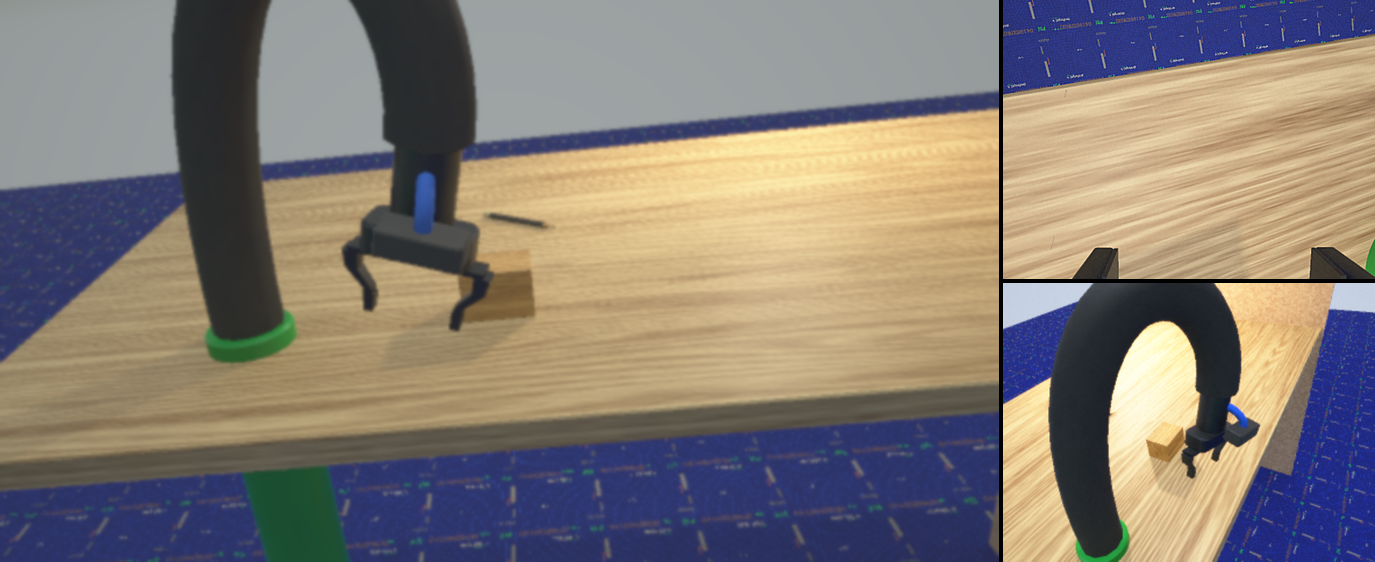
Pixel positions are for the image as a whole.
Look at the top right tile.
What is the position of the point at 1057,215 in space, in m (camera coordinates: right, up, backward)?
(-0.071, -0.041, -0.130)

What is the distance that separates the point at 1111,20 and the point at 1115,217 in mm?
1029

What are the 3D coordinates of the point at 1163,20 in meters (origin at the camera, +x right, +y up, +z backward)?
(-0.111, 0.499, -1.049)

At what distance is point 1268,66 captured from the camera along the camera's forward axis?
159 millimetres

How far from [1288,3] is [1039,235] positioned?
1.409m

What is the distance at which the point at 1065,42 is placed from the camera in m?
0.942

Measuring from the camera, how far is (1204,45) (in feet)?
3.664

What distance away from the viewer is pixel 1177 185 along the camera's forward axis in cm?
14.9

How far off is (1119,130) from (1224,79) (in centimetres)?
6.8

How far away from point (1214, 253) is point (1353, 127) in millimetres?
132

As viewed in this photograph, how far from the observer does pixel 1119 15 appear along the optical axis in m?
0.994

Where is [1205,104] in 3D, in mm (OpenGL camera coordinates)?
(9, 21, -149)

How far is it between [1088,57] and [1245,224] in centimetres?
99.4

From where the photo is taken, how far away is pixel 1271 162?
0.551 feet

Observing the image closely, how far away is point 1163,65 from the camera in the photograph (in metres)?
1.070

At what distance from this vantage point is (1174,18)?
106.3 cm

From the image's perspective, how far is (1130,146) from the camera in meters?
0.138
